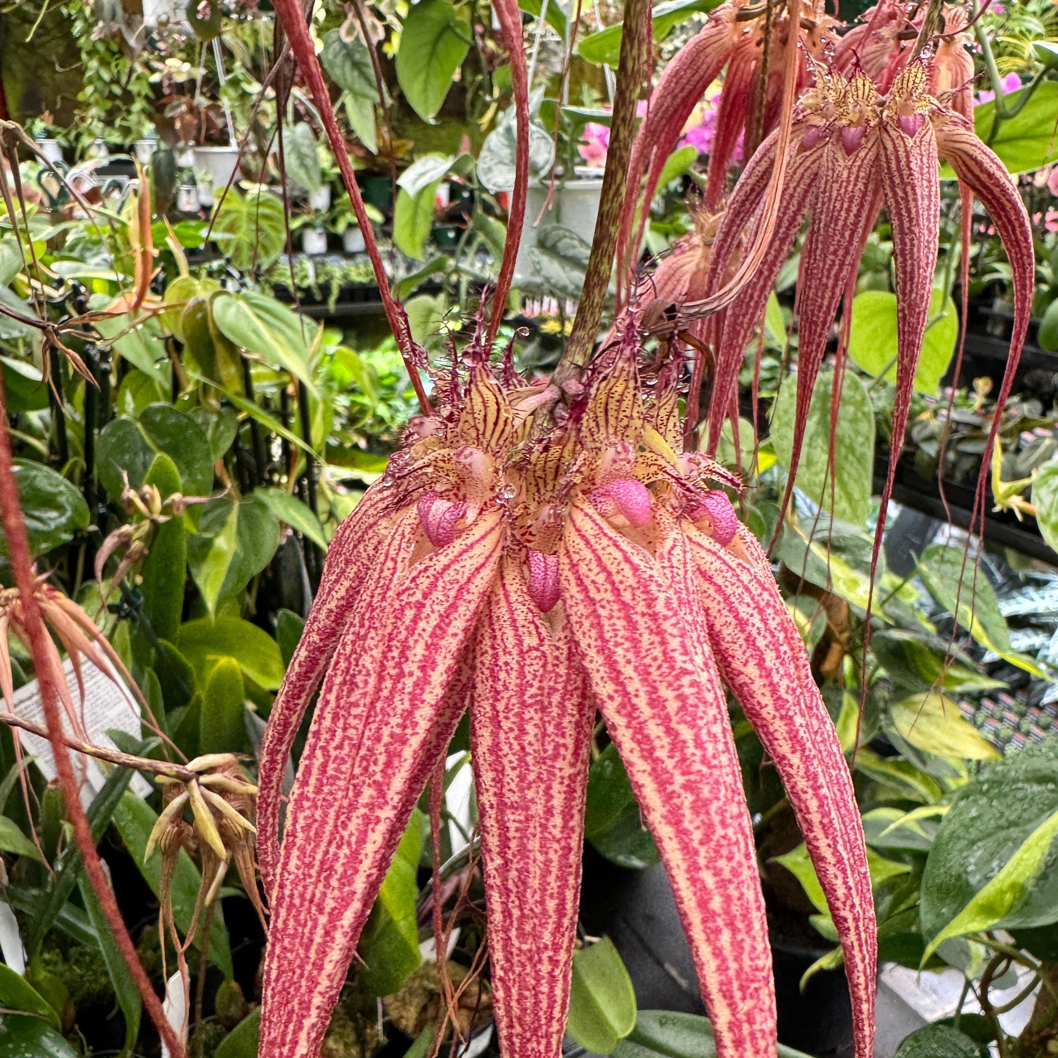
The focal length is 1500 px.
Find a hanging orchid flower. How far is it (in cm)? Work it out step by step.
Position in the image: (845, 211)
Opposite edges: (712, 449), (931, 62)
Apparent span = sqrt((931 - 712)**2 + (449 - 62)**2) = 445 px
Real span ~ 15.3 cm
Distance from the camera = focal length * real span / apparent span = 1500 * 15.3 / 445 = 51.6 cm
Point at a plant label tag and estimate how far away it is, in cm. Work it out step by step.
Position in the image: (92, 720)
Opposite edges: (62, 663), (143, 796)
Apparent span = sqrt((143 - 62)**2 + (796 - 663)**2) = 156 px
Real span ~ 8.0 cm
Distance from the camera = focal length * real span / apparent span = 1500 * 8.0 / 156 = 76.9 cm
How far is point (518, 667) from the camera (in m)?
0.413
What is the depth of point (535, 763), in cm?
41.0
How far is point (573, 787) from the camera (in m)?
0.413
